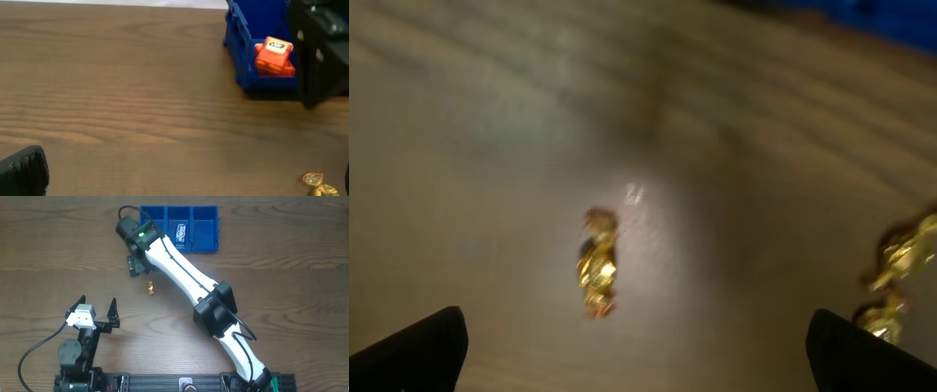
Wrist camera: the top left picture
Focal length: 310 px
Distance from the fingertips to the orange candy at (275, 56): 32.4 centimetres.
